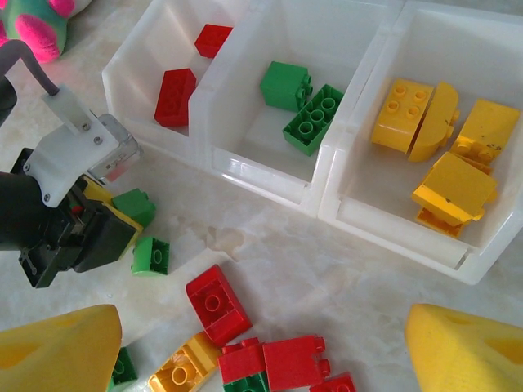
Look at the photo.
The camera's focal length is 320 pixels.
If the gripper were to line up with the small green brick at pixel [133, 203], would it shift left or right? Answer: left
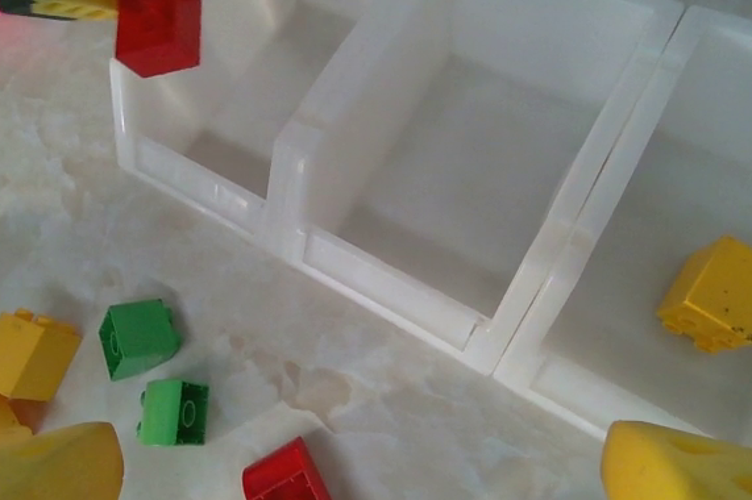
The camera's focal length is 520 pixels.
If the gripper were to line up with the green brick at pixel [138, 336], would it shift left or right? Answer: left
